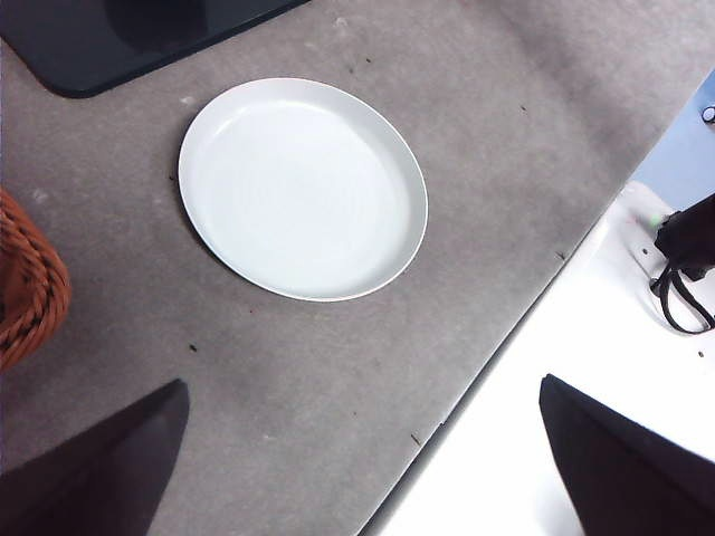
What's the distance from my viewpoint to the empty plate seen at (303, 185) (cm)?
38.9 cm
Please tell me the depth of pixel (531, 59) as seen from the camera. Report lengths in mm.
553 mm
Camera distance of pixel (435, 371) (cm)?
37.2 cm
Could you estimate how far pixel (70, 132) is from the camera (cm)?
34.5 cm
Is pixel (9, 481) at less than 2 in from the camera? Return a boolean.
False
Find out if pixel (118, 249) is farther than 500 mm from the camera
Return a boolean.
False
